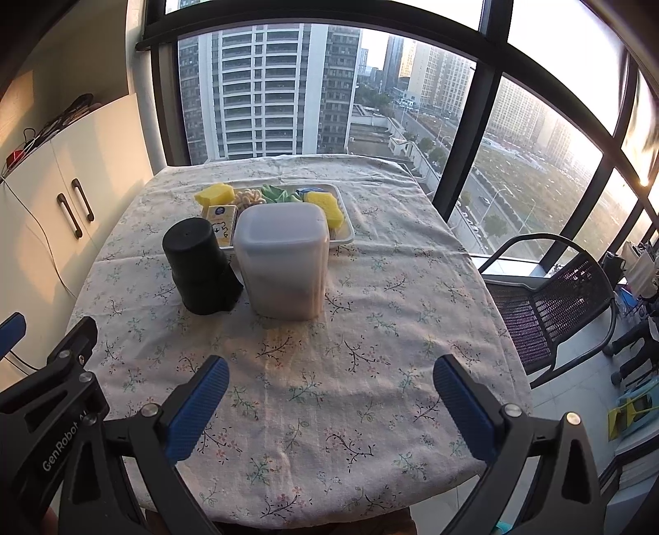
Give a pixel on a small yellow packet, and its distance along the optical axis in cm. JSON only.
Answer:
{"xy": [222, 220], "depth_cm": 39.1}

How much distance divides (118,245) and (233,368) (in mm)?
398

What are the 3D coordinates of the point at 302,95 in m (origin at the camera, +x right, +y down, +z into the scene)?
(-0.103, -0.711, 0.744)

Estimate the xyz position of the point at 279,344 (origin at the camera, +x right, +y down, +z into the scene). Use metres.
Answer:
(-0.065, 0.075, 0.315)

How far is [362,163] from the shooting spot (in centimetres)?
68.5

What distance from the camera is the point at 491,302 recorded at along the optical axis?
392 millimetres

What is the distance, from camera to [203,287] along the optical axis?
297 mm

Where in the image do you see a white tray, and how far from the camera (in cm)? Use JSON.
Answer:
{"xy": [344, 236], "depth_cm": 42.7}

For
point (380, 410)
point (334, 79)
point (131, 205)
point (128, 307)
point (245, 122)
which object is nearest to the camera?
point (380, 410)

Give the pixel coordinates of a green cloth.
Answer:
[278, 193]

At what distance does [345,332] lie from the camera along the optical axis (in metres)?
0.336

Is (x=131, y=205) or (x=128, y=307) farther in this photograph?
(x=131, y=205)

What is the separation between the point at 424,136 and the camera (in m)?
0.877

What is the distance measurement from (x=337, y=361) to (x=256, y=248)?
16.9cm

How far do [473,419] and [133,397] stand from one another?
365 millimetres

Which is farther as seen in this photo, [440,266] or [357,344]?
[440,266]

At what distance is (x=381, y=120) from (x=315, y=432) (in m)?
1.042

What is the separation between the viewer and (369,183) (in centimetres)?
60.2

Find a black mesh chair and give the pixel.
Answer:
(547, 304)

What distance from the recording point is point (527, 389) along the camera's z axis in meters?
0.286

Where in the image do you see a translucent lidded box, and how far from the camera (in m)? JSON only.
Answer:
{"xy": [284, 261], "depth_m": 0.265}

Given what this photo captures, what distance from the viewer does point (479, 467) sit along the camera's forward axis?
0.712 feet

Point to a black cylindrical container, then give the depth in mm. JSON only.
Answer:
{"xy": [199, 265], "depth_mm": 275}
